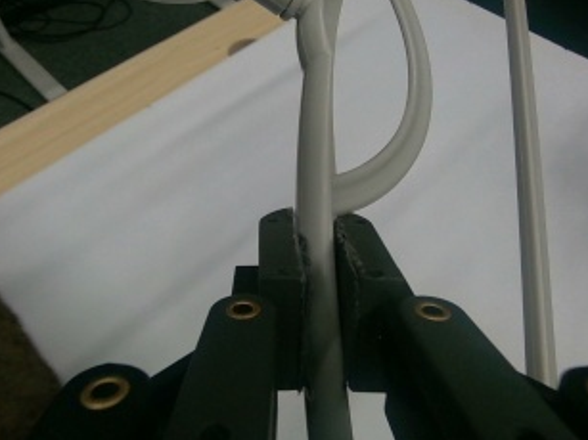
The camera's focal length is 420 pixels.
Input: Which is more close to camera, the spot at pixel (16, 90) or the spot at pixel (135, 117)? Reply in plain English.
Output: The spot at pixel (135, 117) is the nearer one.
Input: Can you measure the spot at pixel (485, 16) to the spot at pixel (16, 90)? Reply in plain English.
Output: Estimated: 1.452 m.
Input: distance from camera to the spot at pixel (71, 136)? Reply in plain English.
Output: Close to 0.407 m.
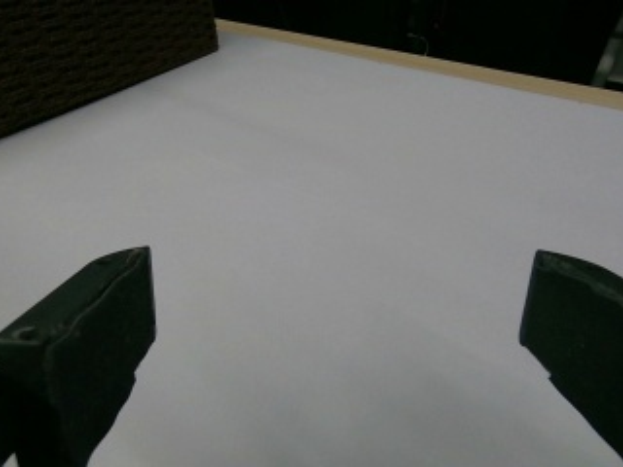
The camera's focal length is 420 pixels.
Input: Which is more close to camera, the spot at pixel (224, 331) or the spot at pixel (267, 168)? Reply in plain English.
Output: The spot at pixel (224, 331) is the nearer one.
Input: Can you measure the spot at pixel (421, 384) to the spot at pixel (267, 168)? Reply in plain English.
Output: Estimated: 0.195 m.
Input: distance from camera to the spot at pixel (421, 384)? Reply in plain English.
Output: Close to 0.184 m.
